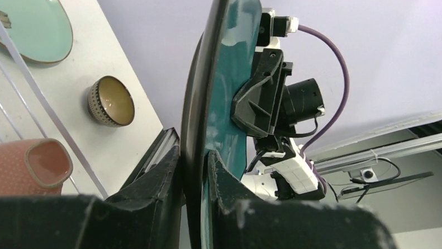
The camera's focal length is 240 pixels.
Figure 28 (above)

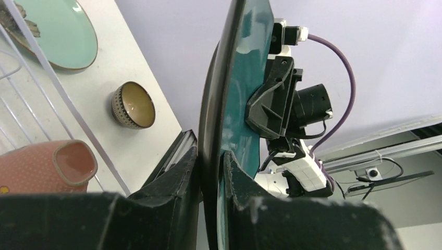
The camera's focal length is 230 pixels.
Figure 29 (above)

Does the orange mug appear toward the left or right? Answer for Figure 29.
left
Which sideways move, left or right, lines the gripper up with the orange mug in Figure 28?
left
